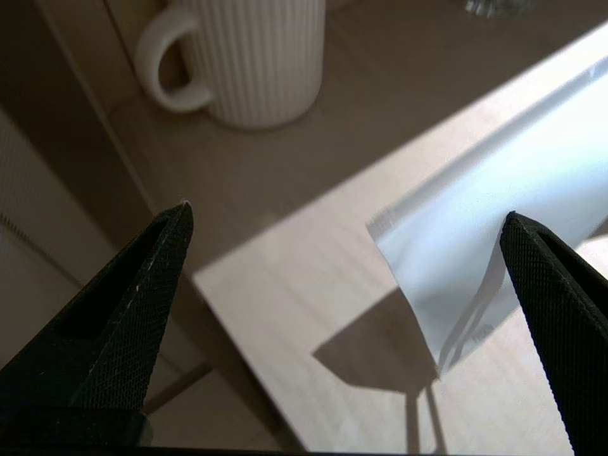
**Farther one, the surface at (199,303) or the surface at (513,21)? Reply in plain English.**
Probably the surface at (513,21).

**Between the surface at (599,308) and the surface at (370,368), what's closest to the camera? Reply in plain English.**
It's the surface at (599,308).

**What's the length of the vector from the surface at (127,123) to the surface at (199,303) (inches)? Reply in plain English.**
The distance is about 5.7 in.

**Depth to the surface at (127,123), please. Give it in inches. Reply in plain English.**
I'd say 11.0 in.

